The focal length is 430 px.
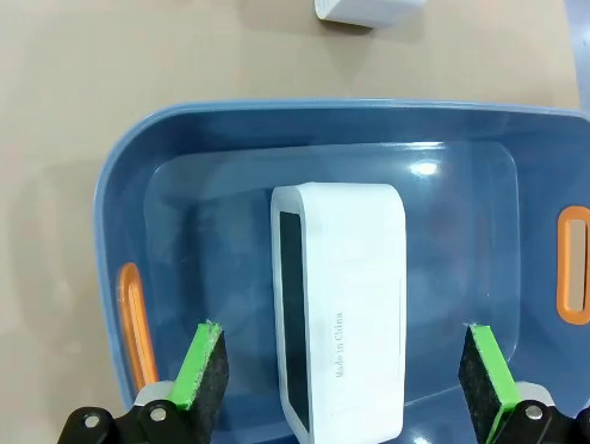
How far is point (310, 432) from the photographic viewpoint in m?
0.19

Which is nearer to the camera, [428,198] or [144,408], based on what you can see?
[144,408]

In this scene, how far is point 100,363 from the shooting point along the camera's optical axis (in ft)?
0.77

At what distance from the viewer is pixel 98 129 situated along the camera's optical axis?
9.01 inches

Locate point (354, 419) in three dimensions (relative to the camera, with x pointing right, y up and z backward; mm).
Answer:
(27, -93, -188)

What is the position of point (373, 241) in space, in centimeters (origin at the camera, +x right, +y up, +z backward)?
(3.4, -0.8, -18.4)

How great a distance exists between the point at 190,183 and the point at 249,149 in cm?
3.8

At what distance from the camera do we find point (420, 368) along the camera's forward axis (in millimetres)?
282

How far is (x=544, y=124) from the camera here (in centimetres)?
22.4

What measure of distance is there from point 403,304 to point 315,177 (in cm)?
9.9

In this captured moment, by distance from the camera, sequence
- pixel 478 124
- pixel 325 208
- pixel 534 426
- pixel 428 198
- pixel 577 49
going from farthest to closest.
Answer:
pixel 577 49
pixel 428 198
pixel 478 124
pixel 325 208
pixel 534 426

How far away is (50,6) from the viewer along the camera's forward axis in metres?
0.21

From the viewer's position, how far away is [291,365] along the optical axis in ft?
0.71

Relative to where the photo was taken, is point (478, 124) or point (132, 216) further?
point (478, 124)

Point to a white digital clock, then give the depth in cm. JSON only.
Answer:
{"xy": [337, 318], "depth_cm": 18.1}

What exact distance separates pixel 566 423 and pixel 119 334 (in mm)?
149

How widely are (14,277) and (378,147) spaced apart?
237mm

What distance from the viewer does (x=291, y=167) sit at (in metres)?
0.25
